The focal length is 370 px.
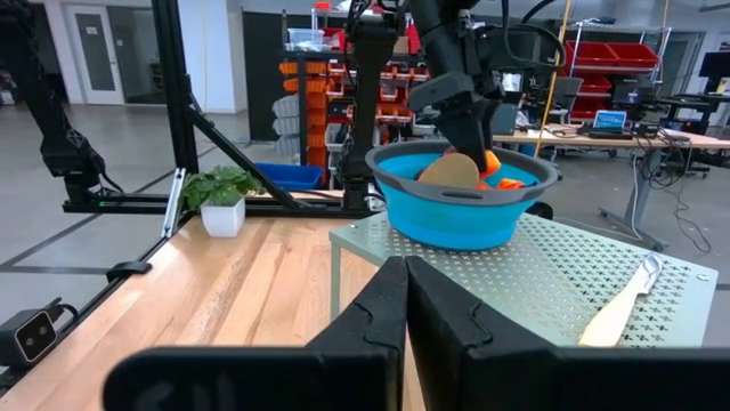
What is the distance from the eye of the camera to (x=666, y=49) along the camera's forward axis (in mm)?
4769

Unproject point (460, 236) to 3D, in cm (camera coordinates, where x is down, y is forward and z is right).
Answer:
(2.7, 35.5, 9.0)

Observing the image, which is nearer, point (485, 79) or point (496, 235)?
point (496, 235)

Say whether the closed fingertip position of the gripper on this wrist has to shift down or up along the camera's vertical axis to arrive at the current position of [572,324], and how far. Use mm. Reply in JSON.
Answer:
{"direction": "down", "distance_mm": 70}

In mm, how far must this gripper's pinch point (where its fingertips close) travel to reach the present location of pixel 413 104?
266

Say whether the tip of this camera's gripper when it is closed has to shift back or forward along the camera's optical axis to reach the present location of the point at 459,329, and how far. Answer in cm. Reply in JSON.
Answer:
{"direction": "back", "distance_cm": 4.6}

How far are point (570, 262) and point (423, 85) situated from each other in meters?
0.228

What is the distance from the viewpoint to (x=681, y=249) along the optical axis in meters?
2.666

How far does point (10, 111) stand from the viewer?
5.386m

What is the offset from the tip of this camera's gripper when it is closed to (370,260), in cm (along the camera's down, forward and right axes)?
(3.5, 26.7, -0.7)

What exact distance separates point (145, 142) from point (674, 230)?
554.8 cm

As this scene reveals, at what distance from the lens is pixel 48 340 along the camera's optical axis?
1.405 ft

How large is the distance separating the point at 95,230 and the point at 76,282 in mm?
737

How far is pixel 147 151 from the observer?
4.184 metres

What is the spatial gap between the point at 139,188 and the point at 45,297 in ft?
4.912

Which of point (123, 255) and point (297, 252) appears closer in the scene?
point (297, 252)

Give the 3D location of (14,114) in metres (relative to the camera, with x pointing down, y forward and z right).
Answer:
(-1.359, 5.319, -5.114)

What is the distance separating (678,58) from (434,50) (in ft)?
20.194

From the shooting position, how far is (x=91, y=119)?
16.900ft

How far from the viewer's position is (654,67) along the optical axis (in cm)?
458.5

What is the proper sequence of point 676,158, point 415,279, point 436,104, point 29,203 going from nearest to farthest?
1. point 415,279
2. point 436,104
3. point 29,203
4. point 676,158

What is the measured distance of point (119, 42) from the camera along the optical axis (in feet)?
16.953

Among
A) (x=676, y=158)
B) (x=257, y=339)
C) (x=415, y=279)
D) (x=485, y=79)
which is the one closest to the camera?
(x=415, y=279)

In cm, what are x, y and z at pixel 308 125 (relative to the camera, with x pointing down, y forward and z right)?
(-63.4, 281.5, -44.2)

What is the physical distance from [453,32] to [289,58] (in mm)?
2569

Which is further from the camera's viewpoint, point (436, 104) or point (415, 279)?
point (436, 104)

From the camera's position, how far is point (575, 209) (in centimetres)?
336.1
